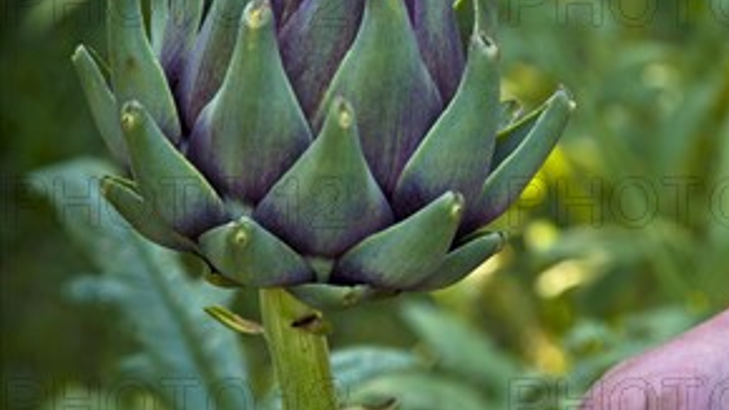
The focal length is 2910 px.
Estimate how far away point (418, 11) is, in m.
0.909
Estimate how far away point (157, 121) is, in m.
0.913
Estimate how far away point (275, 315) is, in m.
0.954
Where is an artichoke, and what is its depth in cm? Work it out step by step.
Pixel: (312, 101)
Endpoints: (111, 26), (524, 182)
Size in pixels = √((524 - 111)² + (182 - 26)²) = 441 px
Physical size ≈ 13.6 cm
Depth = focal length · physical size / size in pixels = 2910 · 13.6 / 441 = 89.7 cm
